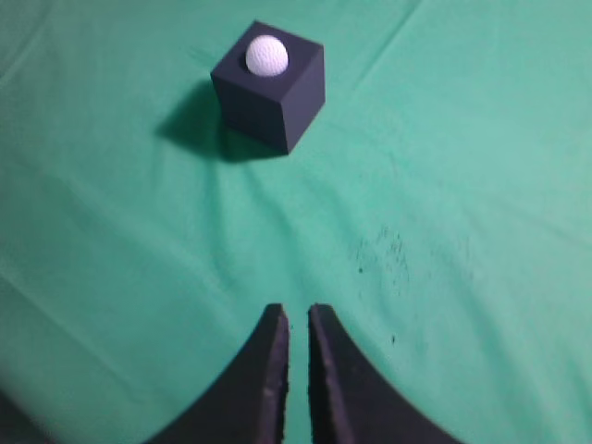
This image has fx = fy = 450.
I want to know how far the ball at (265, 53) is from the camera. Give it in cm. It's about 42 cm away.
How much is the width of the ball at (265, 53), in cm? That'd be about 4 cm.
